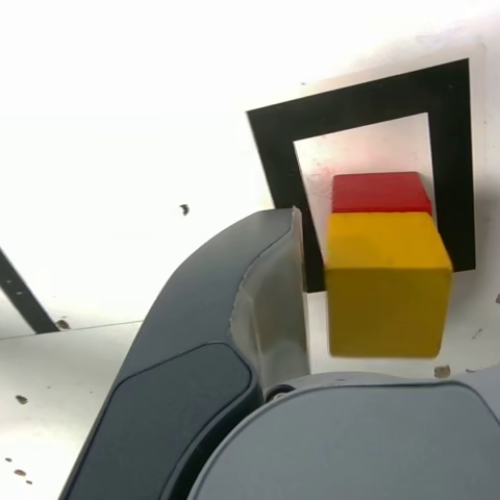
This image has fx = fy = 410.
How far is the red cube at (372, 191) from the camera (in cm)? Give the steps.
True size ≈ 4.0 cm
Edges: (332, 190), (426, 193)
Apparent size = √((426 - 332)² + (193 - 190)²) = 94 px
Distance = focal length · true size / apparent size = 410 · 4.0 / 94 = 17.4 cm
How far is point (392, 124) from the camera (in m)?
0.183
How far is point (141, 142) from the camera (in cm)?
19.9
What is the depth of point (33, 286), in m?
0.255
